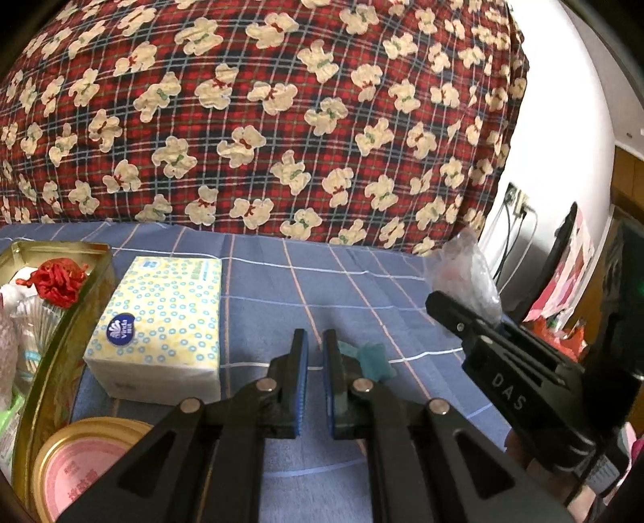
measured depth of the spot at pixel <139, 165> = 0.287 meters
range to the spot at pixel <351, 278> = 0.376 meters
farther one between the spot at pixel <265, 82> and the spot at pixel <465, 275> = the spot at pixel <265, 82>
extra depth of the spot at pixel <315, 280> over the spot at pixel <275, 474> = 0.230 meters
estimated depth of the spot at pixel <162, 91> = 0.232 meters
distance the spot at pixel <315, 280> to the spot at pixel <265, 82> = 0.313 meters
